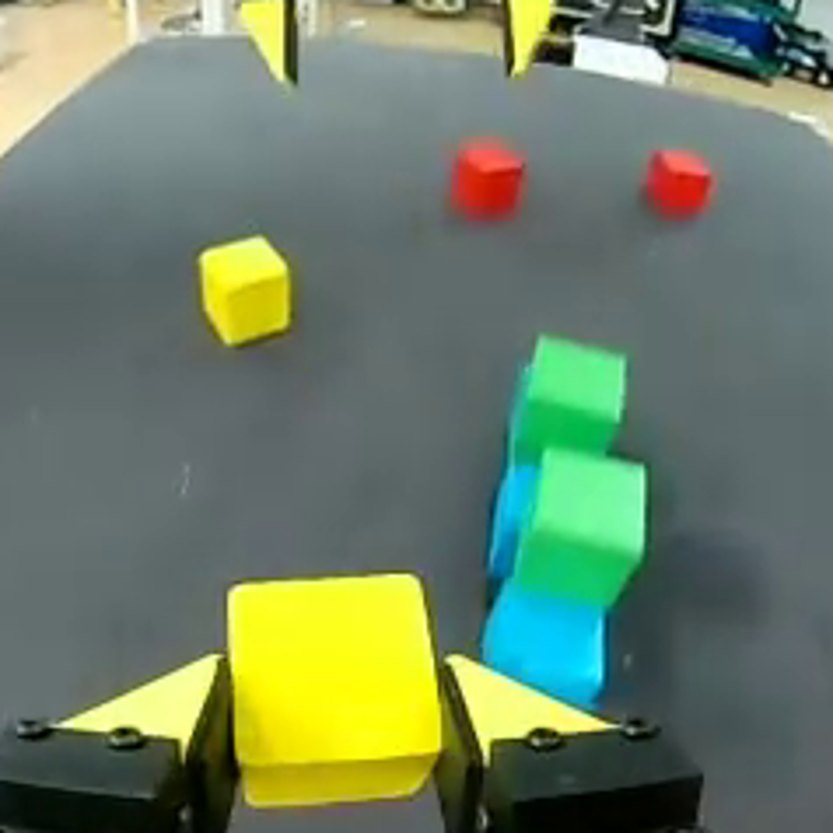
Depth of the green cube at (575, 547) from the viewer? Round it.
18 cm

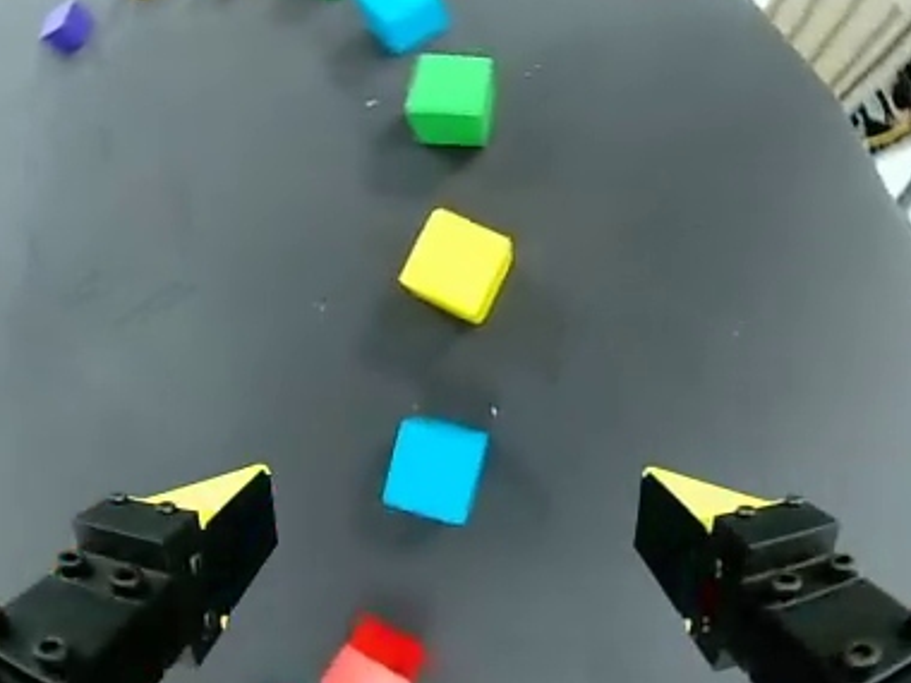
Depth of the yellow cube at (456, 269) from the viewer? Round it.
18 cm

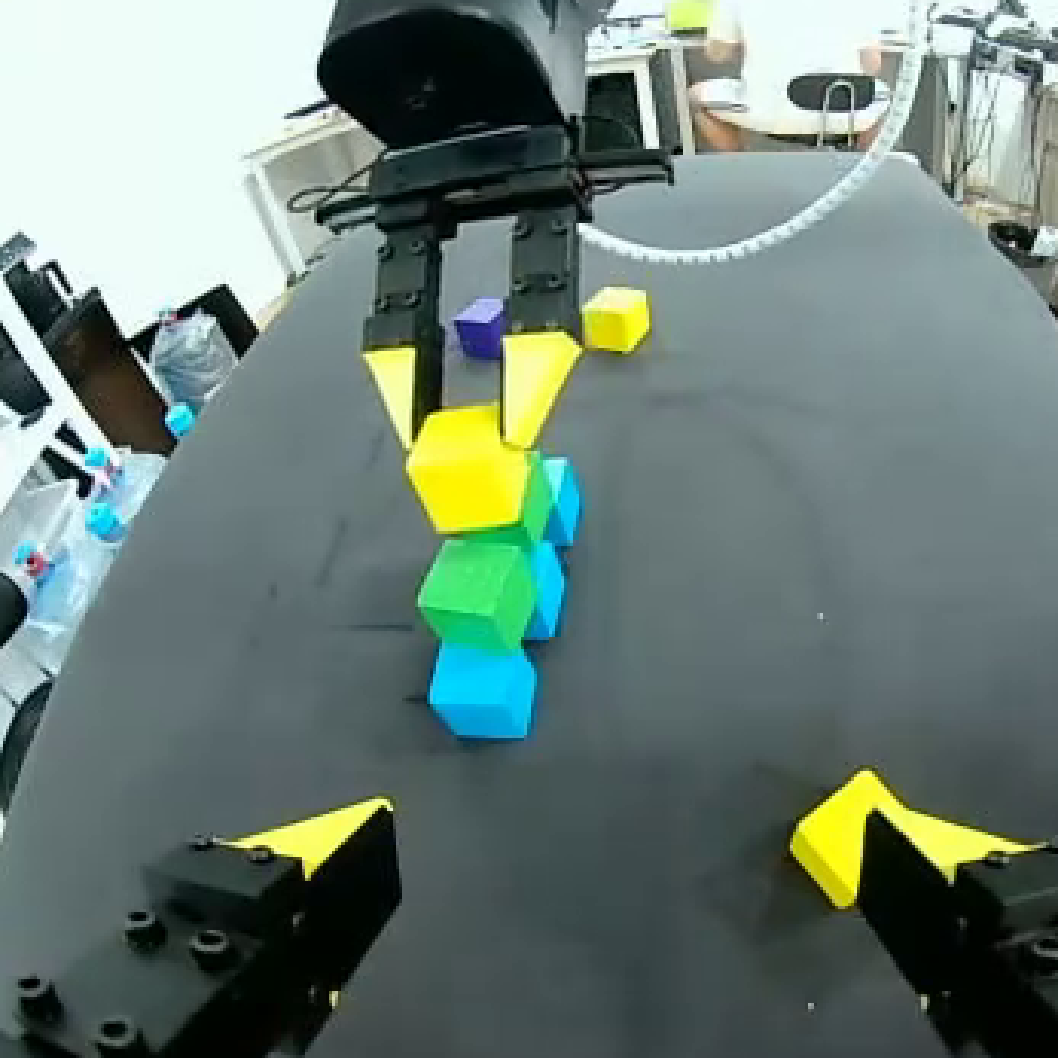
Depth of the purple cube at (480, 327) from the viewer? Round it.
39 cm

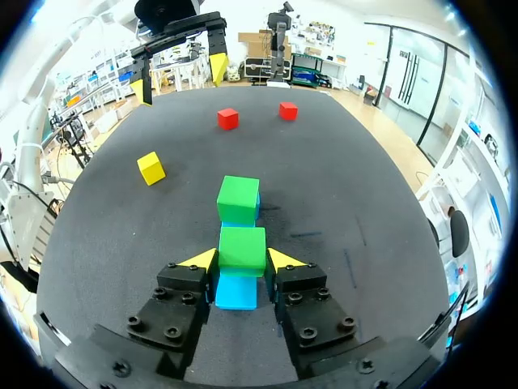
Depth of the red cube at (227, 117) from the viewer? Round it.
29 cm

